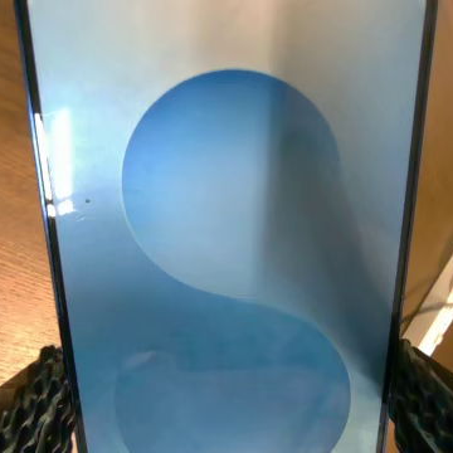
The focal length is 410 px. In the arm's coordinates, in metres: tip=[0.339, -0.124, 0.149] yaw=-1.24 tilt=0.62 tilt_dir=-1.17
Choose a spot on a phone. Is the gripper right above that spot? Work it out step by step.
Phone: at (227, 111)
Going straight down, the gripper lands at: (233, 371)
Error right in the image ≈ 0.003 m
Error up in the image ≈ 0.058 m
Image right, in the arm's axes = (cos(yaw), sin(yaw)) = (cos(-1.24), sin(-1.24)) = (0.325, -0.946)
Image up, in the arm's axes = (-sin(yaw), cos(yaw)) = (0.946, 0.325)
Move = error right * image right + error up * image up = 0.003 * (0.325, -0.946) + 0.058 * (0.946, 0.325) = (0.056, 0.016) m
Goal = tip + move = (0.339, -0.124) + (0.056, 0.016) = (0.395, -0.108) m
Length of the move = sqrt(0.056^2 + 0.016^2) = 0.058 m
Lined up (within 0.02 m)? 0.058 >= 0.02, so no
